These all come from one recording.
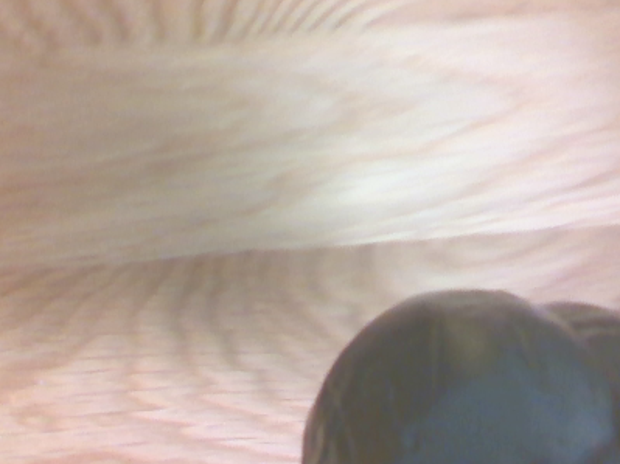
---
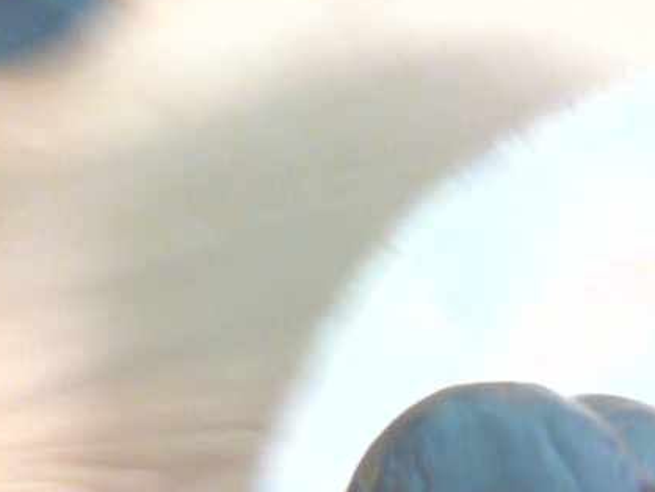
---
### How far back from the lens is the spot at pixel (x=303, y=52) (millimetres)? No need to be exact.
349

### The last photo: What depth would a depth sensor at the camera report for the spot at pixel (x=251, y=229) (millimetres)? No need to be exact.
343

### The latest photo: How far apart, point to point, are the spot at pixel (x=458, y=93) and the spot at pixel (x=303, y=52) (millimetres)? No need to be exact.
58

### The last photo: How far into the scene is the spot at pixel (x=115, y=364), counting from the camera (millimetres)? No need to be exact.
344

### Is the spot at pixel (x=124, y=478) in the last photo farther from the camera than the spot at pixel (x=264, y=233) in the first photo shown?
Yes.

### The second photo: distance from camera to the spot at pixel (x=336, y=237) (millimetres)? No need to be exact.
340

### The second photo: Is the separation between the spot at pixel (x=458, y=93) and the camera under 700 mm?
Yes.

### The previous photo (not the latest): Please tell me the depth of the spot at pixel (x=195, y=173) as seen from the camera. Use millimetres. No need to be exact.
216

